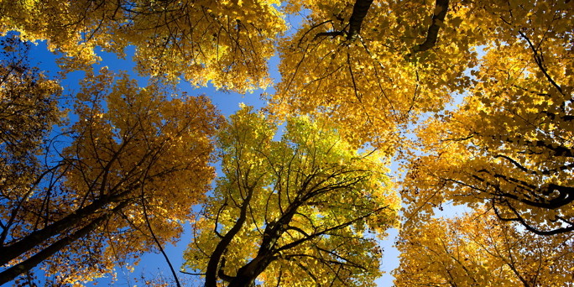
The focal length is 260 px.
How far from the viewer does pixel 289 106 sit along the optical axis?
686 centimetres

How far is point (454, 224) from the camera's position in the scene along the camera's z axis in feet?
32.1

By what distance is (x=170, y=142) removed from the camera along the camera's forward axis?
7.63m

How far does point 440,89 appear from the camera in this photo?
5.21 metres

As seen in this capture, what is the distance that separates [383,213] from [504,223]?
4.11m

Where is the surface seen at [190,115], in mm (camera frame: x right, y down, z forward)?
(-3165, -918, 8633)

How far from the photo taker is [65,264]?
660cm

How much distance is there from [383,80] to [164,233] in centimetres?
798

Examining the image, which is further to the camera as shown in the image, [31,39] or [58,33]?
[31,39]

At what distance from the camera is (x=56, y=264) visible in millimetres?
6582

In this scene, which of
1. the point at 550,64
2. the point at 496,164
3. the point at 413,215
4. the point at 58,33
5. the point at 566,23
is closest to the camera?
the point at 566,23

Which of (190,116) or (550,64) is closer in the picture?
(550,64)

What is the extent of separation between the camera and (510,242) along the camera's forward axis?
7.65m

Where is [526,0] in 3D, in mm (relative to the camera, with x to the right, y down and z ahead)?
(2742, -1637, 3025)

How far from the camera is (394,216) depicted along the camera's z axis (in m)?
7.11

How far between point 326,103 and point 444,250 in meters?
6.46

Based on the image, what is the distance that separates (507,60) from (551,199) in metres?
3.43

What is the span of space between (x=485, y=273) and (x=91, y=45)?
1464cm

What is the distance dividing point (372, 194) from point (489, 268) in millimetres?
4303

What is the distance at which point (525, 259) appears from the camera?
23.8ft

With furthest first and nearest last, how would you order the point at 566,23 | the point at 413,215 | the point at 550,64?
the point at 413,215
the point at 550,64
the point at 566,23

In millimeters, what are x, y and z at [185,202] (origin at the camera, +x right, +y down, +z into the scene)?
(-3096, 1811, 8094)

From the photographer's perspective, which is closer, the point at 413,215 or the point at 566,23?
the point at 566,23
